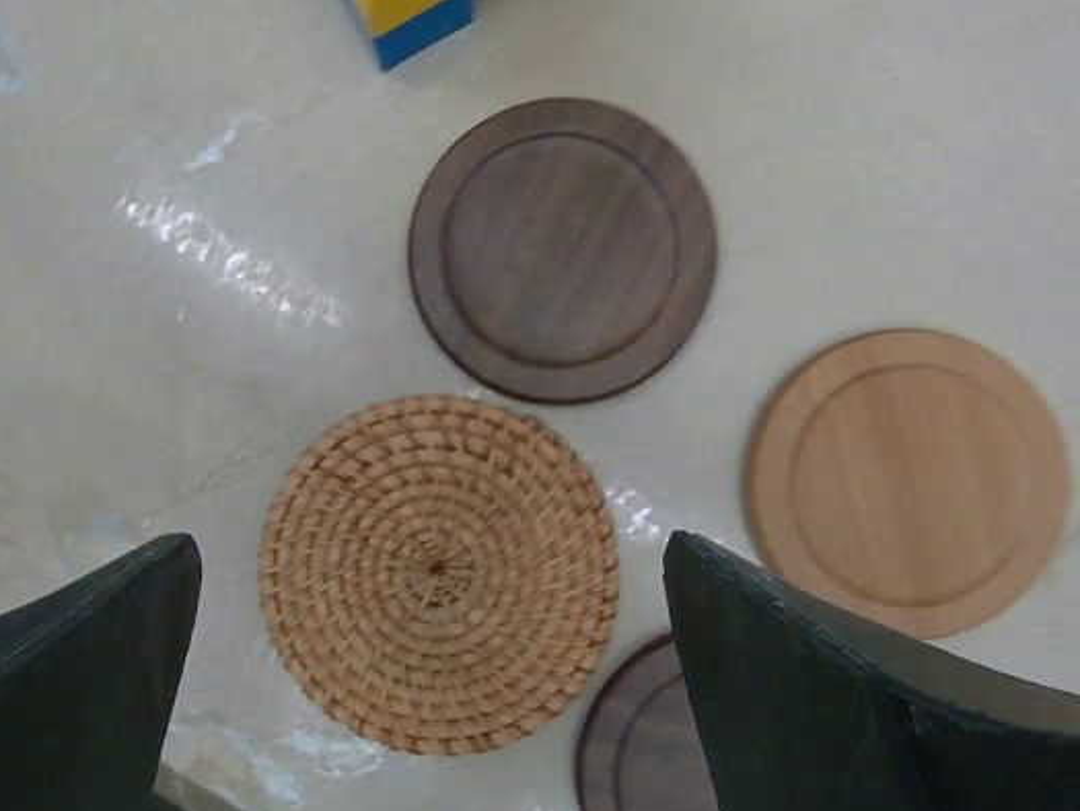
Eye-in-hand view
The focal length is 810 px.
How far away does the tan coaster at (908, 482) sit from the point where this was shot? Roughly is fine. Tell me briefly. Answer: From the lens, the tan coaster at (908, 482) is about 23 centimeters away.
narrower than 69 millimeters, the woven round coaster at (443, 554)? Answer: No
